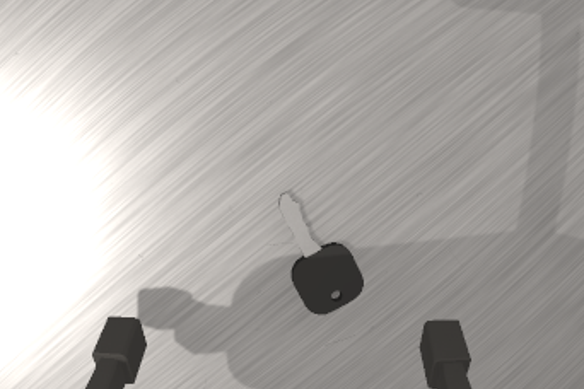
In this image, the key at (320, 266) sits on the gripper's right.
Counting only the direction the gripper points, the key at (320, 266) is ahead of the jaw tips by 2.6 centimetres.
